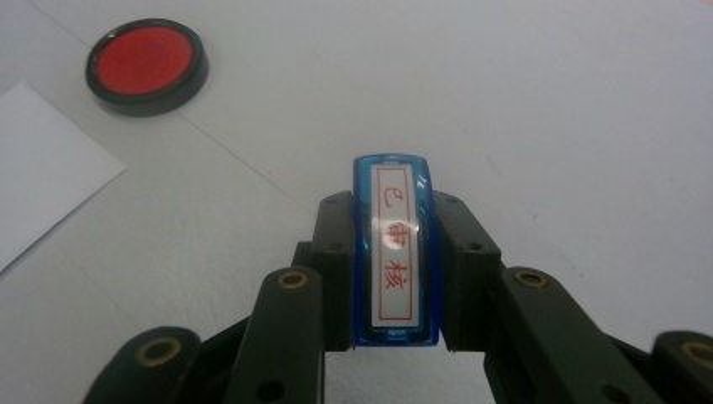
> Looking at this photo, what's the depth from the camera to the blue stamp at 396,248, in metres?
Around 0.084 metres.
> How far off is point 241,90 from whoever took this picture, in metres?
Around 0.225 metres.
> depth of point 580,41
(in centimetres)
Around 24.9 centimetres.
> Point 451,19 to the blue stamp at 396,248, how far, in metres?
Around 0.227 metres.
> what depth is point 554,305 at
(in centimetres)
Around 6.3 centimetres.
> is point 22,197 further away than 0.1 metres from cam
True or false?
True.
